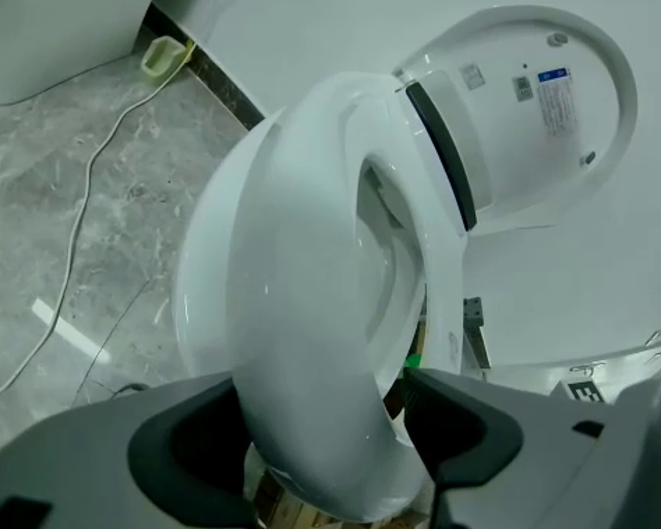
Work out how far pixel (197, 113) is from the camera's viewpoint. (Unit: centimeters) Approximately 52.4 cm
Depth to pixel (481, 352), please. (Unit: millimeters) Approximately 1234 mm
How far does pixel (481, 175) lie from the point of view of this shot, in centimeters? Approximately 38.5 cm
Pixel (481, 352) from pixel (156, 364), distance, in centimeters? Approximately 174.7 cm
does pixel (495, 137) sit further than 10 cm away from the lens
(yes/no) Yes
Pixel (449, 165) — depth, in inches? Approximately 12.8 in
